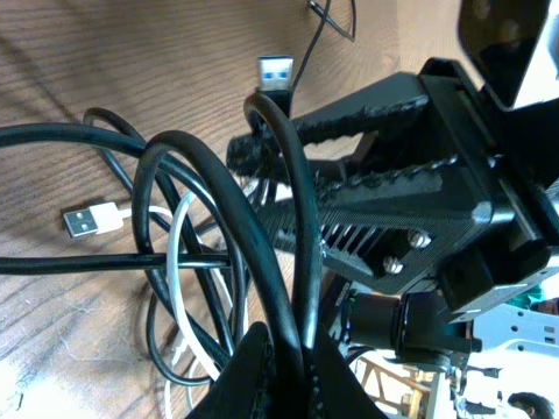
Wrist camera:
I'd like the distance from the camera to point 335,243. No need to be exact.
I'd say 6 in.

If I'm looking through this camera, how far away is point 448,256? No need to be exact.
Its depth is about 5 in.

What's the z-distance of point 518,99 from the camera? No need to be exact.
Roughly 4 in from the viewpoint.

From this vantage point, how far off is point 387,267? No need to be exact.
That's 6 in.

